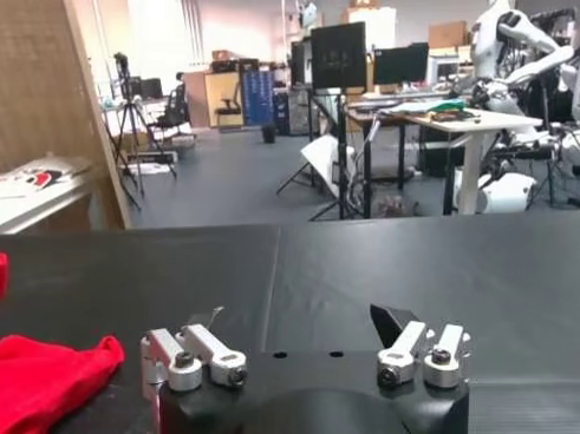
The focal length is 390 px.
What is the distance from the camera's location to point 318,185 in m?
3.662

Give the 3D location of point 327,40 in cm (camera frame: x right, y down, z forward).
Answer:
(20.6, -96.6, 214.1)

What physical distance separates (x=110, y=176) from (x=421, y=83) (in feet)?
11.883

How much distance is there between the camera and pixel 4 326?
434mm

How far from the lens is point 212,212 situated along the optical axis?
10.638 feet

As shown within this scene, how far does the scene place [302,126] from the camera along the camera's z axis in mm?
6548

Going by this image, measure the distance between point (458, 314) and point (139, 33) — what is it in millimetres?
6801

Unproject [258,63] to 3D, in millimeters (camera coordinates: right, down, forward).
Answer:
(-554, -2659, 6726)

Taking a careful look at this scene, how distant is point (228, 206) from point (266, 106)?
4.139 metres

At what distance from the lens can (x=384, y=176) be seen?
3.698 metres

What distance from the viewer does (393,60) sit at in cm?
380.8

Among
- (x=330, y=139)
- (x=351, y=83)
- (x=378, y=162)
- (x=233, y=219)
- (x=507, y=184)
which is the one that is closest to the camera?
(x=351, y=83)

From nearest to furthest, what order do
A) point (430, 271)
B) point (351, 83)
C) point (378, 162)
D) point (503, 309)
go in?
point (503, 309) < point (430, 271) < point (351, 83) < point (378, 162)

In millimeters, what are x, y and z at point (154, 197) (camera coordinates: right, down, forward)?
(-1320, -189, 3742)

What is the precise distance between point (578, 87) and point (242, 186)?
9.250 feet

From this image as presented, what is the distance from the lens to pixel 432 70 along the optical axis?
4.846 metres

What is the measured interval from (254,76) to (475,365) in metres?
7.005

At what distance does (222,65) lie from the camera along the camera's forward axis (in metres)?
6.670

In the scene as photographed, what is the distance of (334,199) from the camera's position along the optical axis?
330.6 cm

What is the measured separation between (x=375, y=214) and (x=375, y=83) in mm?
1707

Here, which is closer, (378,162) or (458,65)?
(378,162)

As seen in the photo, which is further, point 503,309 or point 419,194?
point 419,194

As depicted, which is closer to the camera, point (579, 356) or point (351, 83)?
point (579, 356)
